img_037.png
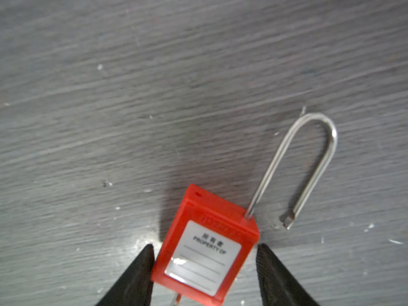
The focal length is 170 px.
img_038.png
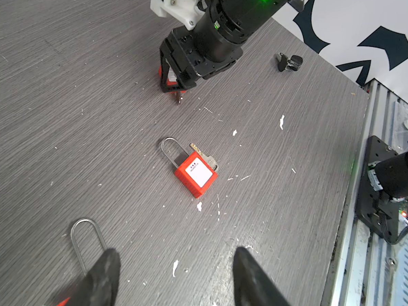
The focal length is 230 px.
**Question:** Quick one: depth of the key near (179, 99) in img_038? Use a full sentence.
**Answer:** The key near (179, 99) in img_038 is at a depth of 370 millimeters.

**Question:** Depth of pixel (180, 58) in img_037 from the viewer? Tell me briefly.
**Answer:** Pixel (180, 58) in img_037 sits 84 millimeters from the camera.

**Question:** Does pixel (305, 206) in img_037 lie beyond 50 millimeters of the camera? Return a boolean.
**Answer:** True

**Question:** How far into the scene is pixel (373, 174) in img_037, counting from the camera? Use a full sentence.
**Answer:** By my estimate, pixel (373, 174) in img_037 is 89 millimeters from the camera.

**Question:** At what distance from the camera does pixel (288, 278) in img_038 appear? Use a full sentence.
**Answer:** The range from the camera to pixel (288, 278) in img_038 is 332 millimeters.

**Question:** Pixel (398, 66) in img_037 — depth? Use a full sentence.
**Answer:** In camera coordinates, pixel (398, 66) in img_037 has a depth of 79 millimeters.

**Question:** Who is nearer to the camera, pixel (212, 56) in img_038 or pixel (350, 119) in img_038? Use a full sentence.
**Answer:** Between pixel (212, 56) in img_038 and pixel (350, 119) in img_038, the lens is nearest to pixel (212, 56) in img_038.

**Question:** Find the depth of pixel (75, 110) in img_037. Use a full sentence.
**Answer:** The estimated depth of pixel (75, 110) in img_037 from the camera is 93 millimeters.

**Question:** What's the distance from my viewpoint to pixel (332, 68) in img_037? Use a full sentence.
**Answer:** Looking through the camera, pixel (332, 68) in img_037 is about 81 millimeters away.

